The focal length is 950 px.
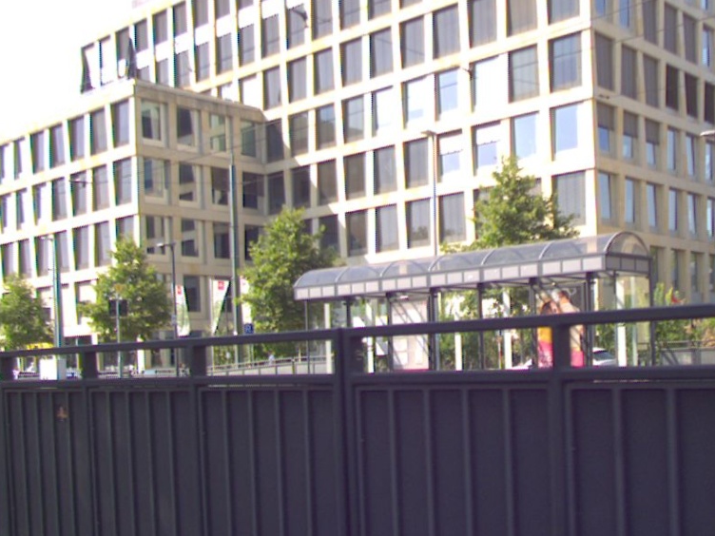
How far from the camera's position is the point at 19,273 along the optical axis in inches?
2923

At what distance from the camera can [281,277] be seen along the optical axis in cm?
4102

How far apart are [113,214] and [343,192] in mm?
15381

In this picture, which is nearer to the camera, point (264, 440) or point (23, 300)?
point (264, 440)

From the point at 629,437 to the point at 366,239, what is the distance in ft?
164

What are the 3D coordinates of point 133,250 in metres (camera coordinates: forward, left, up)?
(52.05, 11.97, 0.82)

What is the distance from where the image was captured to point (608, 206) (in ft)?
175

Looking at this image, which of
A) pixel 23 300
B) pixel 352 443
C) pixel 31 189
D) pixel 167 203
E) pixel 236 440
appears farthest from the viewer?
pixel 31 189

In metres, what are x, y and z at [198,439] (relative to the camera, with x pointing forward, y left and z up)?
(18.24, 3.05, -3.22)

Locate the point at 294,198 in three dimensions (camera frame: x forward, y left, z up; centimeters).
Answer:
(6911, 447, 477)

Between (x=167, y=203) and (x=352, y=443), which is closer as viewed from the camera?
(x=352, y=443)

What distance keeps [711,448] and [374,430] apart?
21.1 ft

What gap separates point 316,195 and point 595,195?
72.4ft

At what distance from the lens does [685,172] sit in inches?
2369

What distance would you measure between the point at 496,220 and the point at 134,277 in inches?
984

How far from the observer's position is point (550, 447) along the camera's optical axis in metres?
13.5

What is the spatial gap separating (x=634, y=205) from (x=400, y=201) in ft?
48.0

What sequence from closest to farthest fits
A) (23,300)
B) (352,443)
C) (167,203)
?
(352,443)
(23,300)
(167,203)

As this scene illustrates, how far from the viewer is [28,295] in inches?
2395

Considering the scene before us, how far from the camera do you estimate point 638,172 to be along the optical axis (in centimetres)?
5552

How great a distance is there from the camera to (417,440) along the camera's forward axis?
15998 mm

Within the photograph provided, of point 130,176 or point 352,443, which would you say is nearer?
point 352,443

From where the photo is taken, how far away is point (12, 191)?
244 ft
